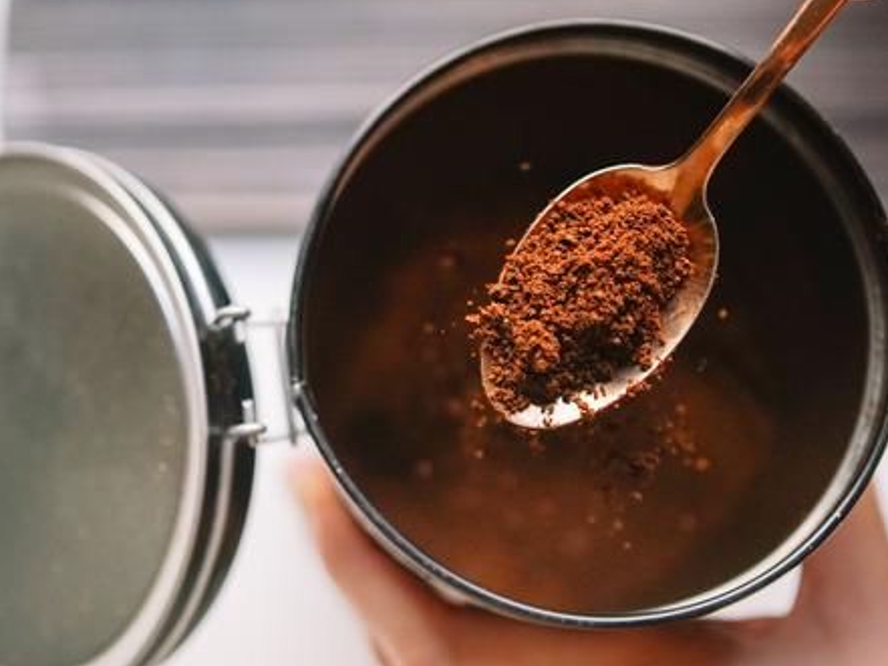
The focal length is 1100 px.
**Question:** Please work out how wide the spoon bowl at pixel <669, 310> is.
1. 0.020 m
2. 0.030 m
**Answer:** 2.

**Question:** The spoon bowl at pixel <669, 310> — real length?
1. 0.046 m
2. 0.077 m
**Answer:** 1.

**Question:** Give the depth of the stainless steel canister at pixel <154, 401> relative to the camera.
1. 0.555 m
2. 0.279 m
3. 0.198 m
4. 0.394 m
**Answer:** 3.

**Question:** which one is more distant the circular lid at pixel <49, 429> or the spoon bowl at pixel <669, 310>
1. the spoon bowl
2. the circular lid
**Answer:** 2.

